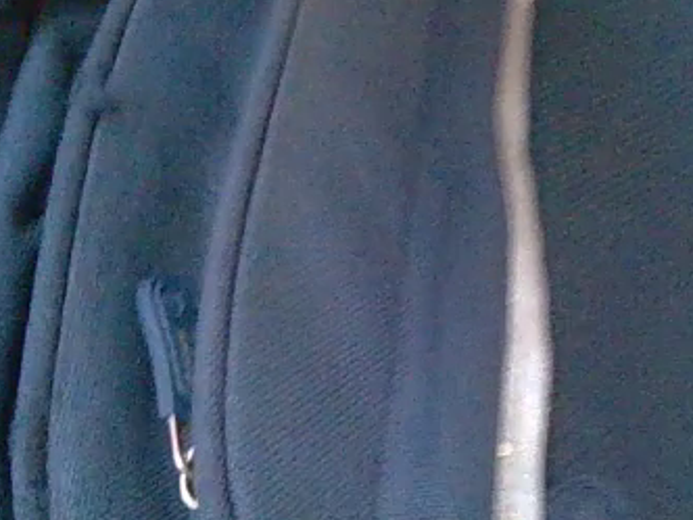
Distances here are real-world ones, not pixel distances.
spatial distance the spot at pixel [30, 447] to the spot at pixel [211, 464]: 0.03 m.
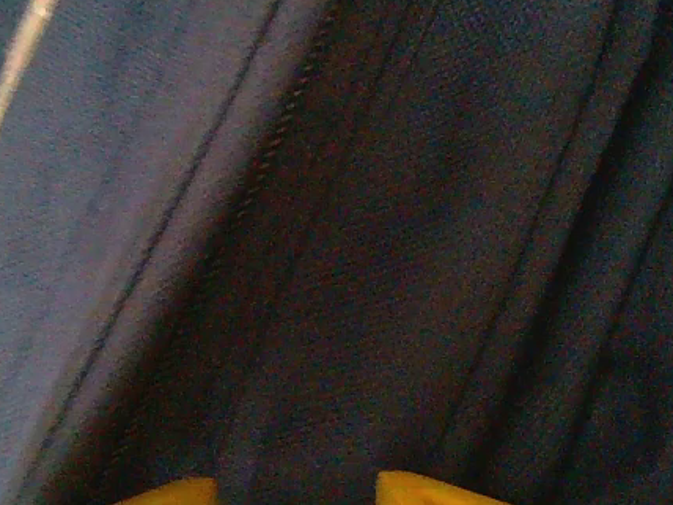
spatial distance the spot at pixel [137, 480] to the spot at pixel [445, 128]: 0.07 m.
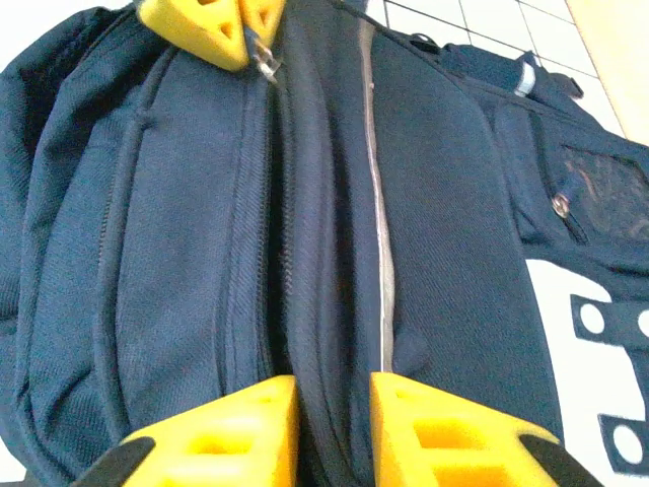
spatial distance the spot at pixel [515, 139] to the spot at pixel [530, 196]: 0.04 m.
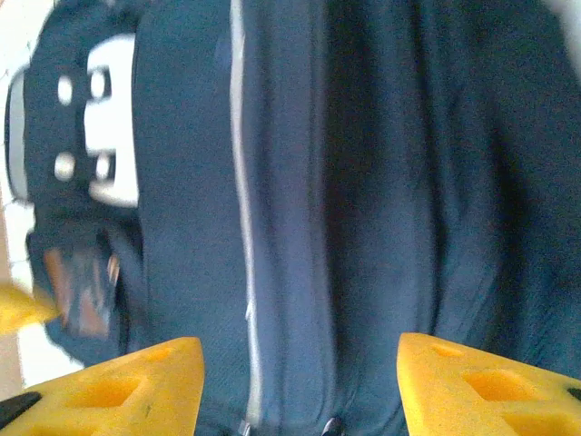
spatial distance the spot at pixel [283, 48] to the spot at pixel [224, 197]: 0.08 m.
